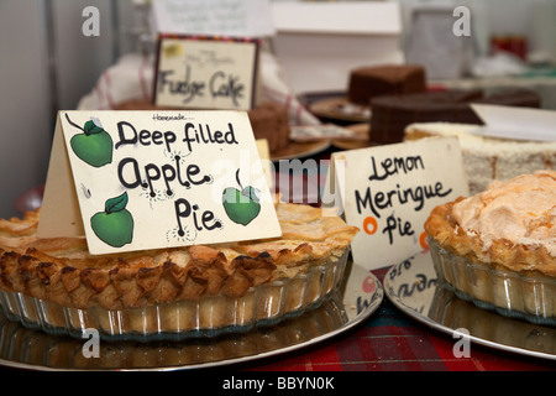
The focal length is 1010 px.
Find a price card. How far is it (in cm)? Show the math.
Location: (157, 180)
Edge pixels: (48, 180), (266, 182)
Size in pixels = √((266 - 48)² + (182 - 180)²) = 218 px
Actual size ≈ 16.0 cm
Distance from the camera = focal length · actual size / size in pixels = 1010 · 16.0 / 218 = 74.1 cm
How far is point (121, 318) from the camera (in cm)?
68.9
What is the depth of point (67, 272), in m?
0.68
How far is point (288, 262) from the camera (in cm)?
71.1
